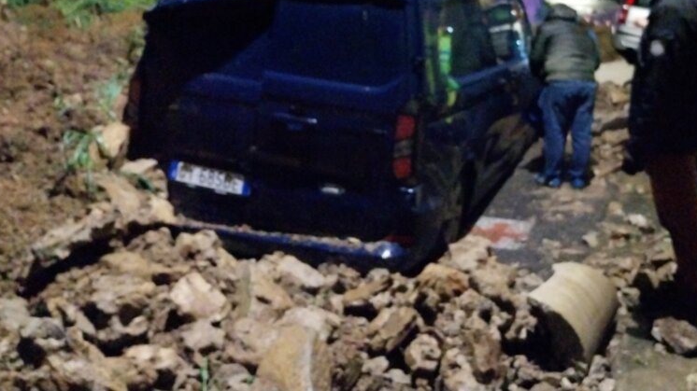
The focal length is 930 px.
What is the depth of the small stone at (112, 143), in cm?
561.3
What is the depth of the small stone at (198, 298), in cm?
443.0
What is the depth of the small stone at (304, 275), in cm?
486.7
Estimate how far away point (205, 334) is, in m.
4.17
